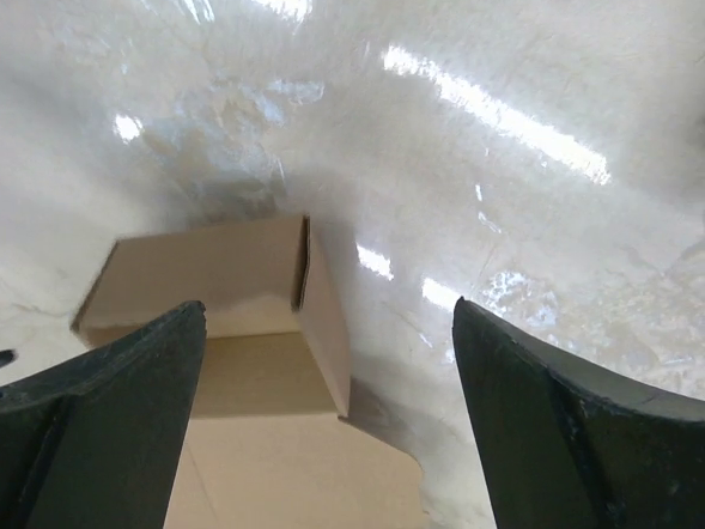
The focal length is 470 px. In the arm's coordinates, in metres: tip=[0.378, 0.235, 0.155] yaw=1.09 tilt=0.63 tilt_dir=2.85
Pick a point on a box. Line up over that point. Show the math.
Box: at (272, 458)
Going straight down, the gripper lands at: (362, 219)
Gap right in the picture ~ -0.050 m
Gap up in the picture ~ -0.144 m
Picture right, in the arm's axes = (cos(yaw), sin(yaw)) = (cos(1.09), sin(1.09)) = (0.462, 0.887)
Picture up, in the arm's axes = (-sin(yaw), cos(yaw)) = (-0.887, 0.462)
Move = gap right * picture right + gap up * picture up = -0.050 * (0.462, 0.887) + (-0.144) * (-0.887, 0.462) = (0.105, -0.111) m
New position = tip + move = (0.378, 0.235) + (0.105, -0.111) = (0.483, 0.124) m
Length of the move = sqrt(0.105**2 + (-0.111)**2) = 0.153 m
Lined up before the move (within 0.02 m)? 0.153 >= 0.02, so no
